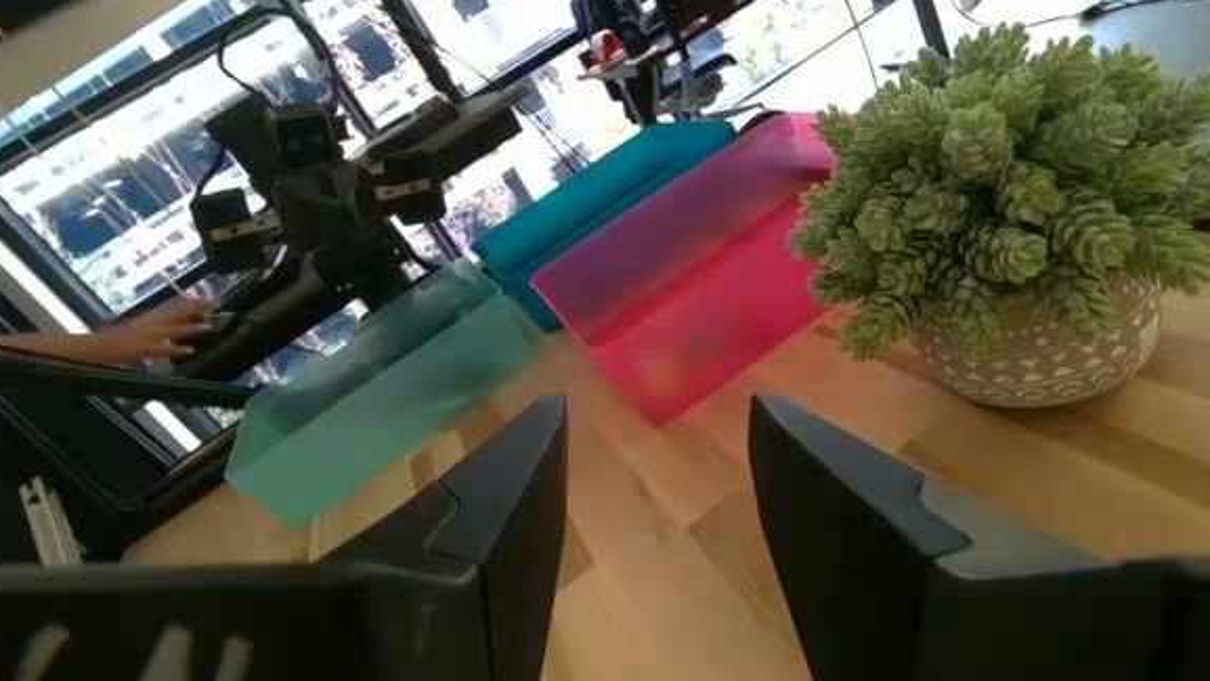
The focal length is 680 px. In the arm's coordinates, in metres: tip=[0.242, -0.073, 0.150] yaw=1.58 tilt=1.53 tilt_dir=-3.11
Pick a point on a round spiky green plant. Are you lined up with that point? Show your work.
Round spiky green plant: pixel (1030, 177)
Where the gripper would land if lowered straight down: below the image
Offset right in the image ~ 0.118 m
Offset up in the image ~ 0.125 m
Image right, in the arm's axes = (cos(yaw), sin(yaw)) = (cos(1.58), sin(1.58)) = (-0.009, 1.000)
Image up, in the arm's axes = (-sin(yaw), cos(yaw)) = (-1.000, -0.009)
Move = offset right * image right + offset up * image up = 0.118 * (-0.009, 1.000) + 0.125 * (-1.000, -0.009) = (-0.126, 0.117) m
Target = tip + move = (0.242, -0.073) + (-0.126, 0.117) = (0.116, 0.044) m
Length of the move = sqrt((-0.126)**2 + 0.117**2) = 0.172 m
Lined up (within 0.02 m)? 0.172 >= 0.02, so no
